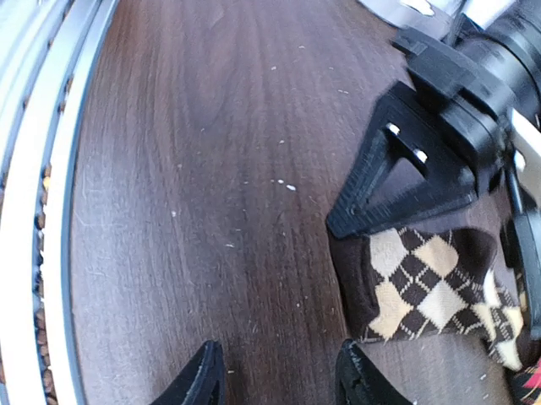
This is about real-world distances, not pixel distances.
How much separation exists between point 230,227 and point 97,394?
0.369 ft

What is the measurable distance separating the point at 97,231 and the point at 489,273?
276 mm

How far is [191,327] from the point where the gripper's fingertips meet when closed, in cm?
5.3

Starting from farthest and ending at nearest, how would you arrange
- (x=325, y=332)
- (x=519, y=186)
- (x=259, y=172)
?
1. (x=259, y=172)
2. (x=325, y=332)
3. (x=519, y=186)

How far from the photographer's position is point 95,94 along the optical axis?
0.151 metres

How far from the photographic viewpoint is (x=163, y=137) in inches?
6.15

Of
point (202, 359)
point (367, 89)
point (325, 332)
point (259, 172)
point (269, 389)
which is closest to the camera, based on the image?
point (202, 359)

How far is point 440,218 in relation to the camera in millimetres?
207

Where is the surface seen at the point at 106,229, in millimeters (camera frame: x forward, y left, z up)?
(127, 85, -14)

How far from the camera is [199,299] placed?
13.1cm

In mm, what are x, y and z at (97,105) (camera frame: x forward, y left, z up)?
(149, 111, 60)

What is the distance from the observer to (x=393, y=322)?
0.514ft

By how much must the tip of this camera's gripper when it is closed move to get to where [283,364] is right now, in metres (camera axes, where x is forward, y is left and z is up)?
(0.039, -0.003, -0.030)

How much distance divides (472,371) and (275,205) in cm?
21.1

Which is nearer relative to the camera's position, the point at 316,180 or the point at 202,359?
the point at 202,359

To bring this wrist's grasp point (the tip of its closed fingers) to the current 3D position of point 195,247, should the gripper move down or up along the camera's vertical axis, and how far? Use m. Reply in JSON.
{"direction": "up", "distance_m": 0.031}

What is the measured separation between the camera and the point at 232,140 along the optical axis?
171 millimetres

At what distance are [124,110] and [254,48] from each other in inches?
4.60

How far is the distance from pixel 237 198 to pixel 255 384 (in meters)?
0.100

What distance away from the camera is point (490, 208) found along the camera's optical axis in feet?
0.804

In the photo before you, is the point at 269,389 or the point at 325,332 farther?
the point at 325,332

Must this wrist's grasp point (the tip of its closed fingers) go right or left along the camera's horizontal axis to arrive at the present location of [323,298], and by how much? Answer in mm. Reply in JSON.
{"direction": "right", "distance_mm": 25}

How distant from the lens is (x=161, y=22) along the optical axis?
19.3 cm

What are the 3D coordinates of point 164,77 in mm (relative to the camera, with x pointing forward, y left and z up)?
(173, 75, 84)

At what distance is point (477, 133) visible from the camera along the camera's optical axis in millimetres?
85

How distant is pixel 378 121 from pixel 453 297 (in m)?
0.143
